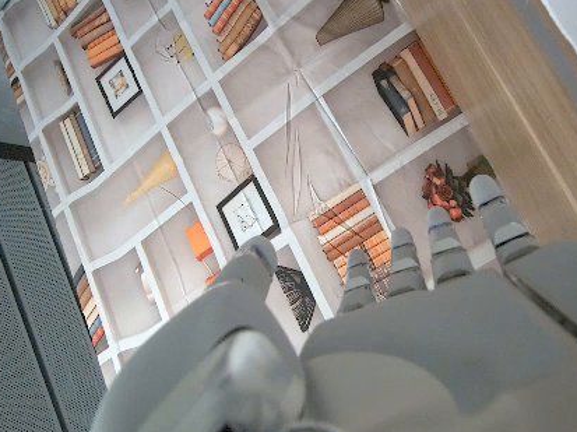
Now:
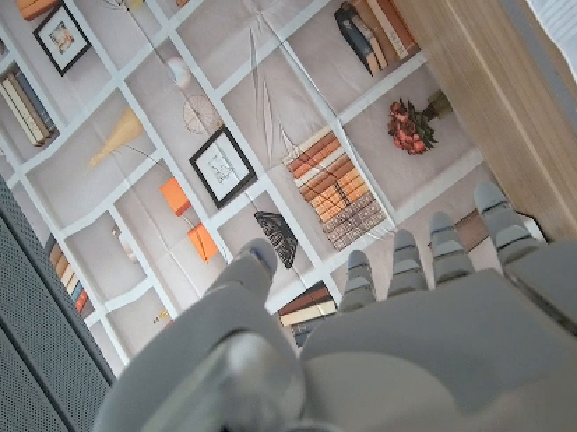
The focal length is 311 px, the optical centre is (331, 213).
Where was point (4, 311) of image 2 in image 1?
[37, 327]
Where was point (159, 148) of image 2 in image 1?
[190, 192]
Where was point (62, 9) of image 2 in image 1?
[123, 59]
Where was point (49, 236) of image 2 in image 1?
[79, 267]
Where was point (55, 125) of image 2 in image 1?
[101, 161]
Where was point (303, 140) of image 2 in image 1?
[331, 196]
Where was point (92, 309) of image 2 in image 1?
[106, 346]
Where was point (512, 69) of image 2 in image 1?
[569, 147]
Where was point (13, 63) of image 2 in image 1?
[75, 104]
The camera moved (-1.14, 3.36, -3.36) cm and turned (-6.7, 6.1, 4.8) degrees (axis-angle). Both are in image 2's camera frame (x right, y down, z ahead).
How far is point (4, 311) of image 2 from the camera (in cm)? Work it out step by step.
Match in image 1: (37, 327)
Lens distortion: small, but non-square pixels can throw off triangulation
Depth ≈ 111.4 cm
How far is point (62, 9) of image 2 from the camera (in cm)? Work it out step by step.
Match in image 1: (123, 59)
Lens distortion: small, but non-square pixels can throw off triangulation
Depth ≈ 61.7 cm
